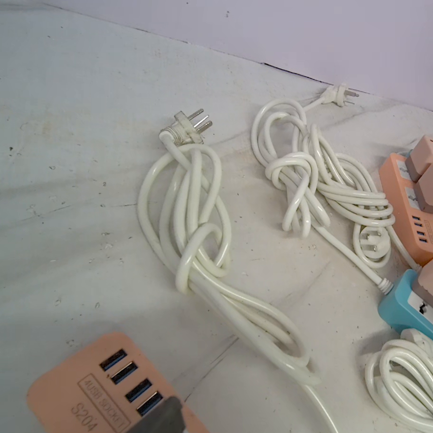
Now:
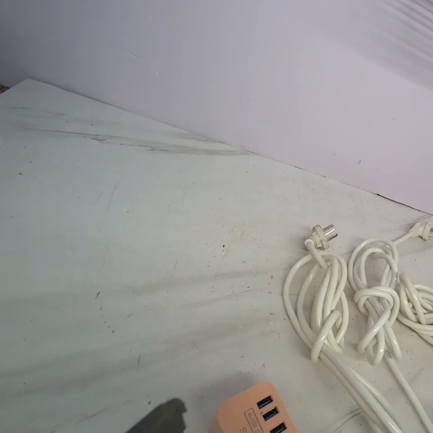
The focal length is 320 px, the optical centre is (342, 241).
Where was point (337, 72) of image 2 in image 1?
out of view
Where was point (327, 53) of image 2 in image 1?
out of view
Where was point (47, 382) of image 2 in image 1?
out of view
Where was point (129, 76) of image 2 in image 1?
out of view
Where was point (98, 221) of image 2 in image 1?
out of view
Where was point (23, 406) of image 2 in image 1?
out of view
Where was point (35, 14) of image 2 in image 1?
out of view
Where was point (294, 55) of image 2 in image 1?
out of view
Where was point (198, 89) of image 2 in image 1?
out of view
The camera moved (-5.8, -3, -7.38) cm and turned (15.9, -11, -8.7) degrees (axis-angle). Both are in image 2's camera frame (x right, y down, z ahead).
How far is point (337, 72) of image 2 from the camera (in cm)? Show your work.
Same point in image 1: out of view, so can't triangulate
Estimated depth ≈ 47.6 cm
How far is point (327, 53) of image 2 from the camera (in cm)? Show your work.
Same point in image 1: out of view, so can't triangulate
Estimated depth ≈ 45.9 cm
